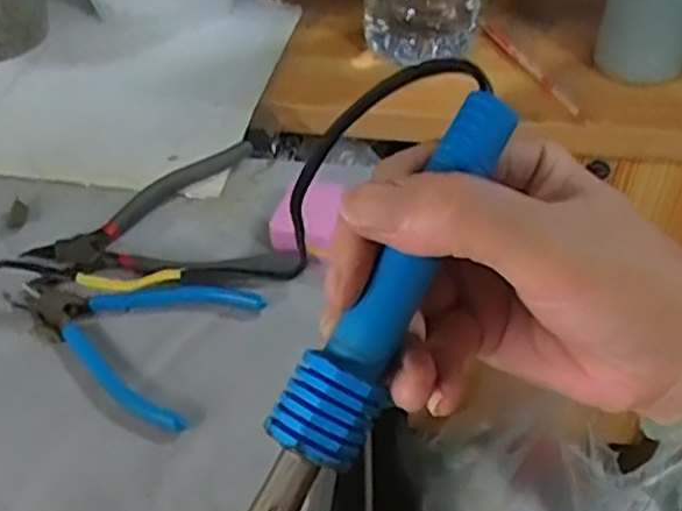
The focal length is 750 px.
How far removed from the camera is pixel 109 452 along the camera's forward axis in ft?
1.350

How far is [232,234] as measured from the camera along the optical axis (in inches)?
21.23

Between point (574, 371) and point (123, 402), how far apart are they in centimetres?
28.0

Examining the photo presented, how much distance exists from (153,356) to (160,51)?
350mm

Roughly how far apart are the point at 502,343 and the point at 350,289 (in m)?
0.078

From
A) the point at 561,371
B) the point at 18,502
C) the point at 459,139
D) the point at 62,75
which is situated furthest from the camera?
the point at 62,75

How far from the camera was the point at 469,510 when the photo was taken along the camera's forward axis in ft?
2.965

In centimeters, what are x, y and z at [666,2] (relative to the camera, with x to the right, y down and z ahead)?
(31.4, -24.4, 70.0)

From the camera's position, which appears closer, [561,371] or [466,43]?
[561,371]

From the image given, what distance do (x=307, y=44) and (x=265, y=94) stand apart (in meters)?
0.122

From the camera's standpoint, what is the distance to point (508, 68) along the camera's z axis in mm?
712

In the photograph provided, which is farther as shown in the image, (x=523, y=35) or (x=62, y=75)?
(x=523, y=35)

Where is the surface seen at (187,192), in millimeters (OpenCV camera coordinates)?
(-113, -47, 577)

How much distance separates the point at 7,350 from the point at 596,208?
375 mm

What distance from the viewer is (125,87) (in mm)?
665

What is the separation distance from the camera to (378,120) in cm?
65.1

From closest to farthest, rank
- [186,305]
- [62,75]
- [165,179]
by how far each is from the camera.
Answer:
[186,305]
[165,179]
[62,75]

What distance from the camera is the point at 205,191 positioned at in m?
0.576

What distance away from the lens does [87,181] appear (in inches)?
23.44

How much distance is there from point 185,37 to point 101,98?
0.367ft

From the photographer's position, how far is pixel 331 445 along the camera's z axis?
193 millimetres

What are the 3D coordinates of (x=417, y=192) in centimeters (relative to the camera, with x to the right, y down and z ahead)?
(2.0, -1.6, 19.5)
